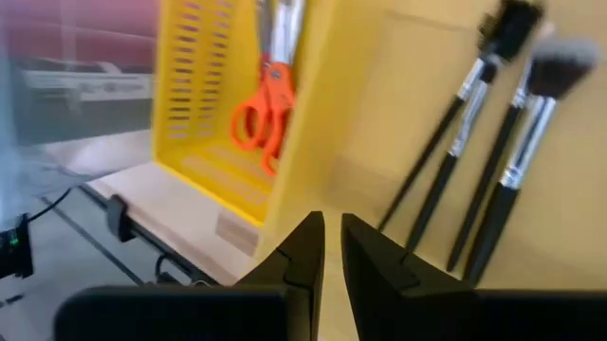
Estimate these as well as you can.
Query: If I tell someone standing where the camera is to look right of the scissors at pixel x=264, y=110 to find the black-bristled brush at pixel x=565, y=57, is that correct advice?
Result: yes
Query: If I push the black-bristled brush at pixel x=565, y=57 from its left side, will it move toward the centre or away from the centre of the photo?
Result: away from the centre
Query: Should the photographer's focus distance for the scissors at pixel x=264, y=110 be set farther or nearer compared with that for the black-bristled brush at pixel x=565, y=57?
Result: farther
